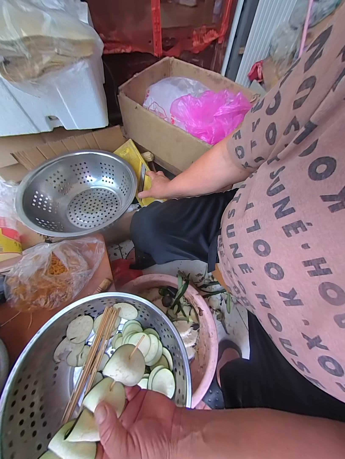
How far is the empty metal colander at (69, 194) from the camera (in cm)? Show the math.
Opposite edges: (16, 213), (135, 174)
Physical size ≈ 44.6 cm
Apparent size = √((135 - 16)² + (213 - 174)²) = 125 px
Focal length ≈ 160 px
Distance = focal length × physical size / apparent size = 160 × 44.6 / 125 = 57.1 cm
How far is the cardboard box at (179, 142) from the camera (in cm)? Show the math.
Opposite edges: (228, 78), (154, 161)
Physical size ≈ 40.8 cm
Apparent size = √((228 - 154)² + (161 - 78)²) = 111 px
Distance = focal length × physical size / apparent size = 160 × 40.8 / 111 = 58.8 cm
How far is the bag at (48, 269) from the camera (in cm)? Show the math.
Opposite edges: (4, 280), (98, 267)
Physical size ≈ 25.9 cm
Apparent size = √((98 - 4)² + (280 - 267)²) = 95 px
Distance = focal length × physical size / apparent size = 160 × 25.9 / 95 = 43.6 cm
